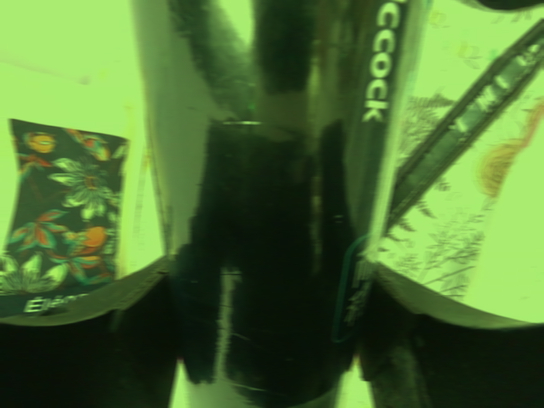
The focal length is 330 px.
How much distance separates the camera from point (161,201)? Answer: 3.3 inches.
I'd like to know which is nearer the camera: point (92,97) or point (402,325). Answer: Point (402,325).
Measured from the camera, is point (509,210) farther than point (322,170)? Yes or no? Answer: Yes.
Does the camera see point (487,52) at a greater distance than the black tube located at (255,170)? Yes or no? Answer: Yes.
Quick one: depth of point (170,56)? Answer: 2.5 inches.
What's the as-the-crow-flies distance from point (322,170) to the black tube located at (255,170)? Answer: 0.5 inches.
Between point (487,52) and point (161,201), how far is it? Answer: 10.0 inches.
